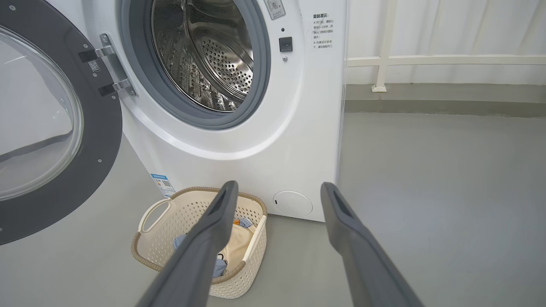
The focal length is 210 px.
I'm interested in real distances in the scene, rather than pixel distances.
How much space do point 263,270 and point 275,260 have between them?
0.121ft

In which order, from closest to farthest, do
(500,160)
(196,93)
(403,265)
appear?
(403,265), (196,93), (500,160)

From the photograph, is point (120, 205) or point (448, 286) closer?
point (448, 286)

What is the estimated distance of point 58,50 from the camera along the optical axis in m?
0.358

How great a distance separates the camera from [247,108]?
16.94 inches

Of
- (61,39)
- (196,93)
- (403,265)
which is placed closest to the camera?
(61,39)

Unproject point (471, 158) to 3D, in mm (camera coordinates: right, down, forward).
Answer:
(682, 22, 697)

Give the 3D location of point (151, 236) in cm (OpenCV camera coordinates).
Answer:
(-28.0, 19.7, 49.3)

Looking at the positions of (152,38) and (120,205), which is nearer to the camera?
(152,38)

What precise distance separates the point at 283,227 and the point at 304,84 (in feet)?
1.290

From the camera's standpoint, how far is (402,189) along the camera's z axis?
63.2 cm

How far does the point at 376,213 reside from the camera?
57.8cm

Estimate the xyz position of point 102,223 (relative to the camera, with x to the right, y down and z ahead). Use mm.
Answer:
(-557, 236, 687)

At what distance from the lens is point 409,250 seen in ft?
1.584

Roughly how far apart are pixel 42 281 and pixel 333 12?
926 millimetres

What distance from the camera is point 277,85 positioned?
1.263 ft

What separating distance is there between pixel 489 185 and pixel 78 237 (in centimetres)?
126.8

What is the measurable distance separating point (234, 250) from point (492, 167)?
0.833m

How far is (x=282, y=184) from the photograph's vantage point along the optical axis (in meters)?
0.510

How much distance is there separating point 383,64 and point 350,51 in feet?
0.546

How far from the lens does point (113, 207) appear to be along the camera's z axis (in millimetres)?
745

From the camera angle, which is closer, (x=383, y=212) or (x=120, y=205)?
(x=383, y=212)

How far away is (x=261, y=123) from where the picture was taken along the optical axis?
1.462 feet
